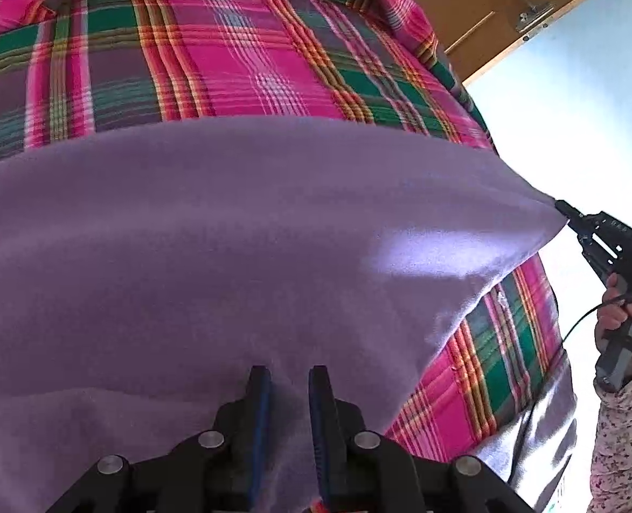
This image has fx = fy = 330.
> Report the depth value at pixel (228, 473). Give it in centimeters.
6.3
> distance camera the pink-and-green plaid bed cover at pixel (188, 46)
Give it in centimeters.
17.9
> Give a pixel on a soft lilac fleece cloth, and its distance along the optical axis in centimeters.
(199, 256), 12.3 cm
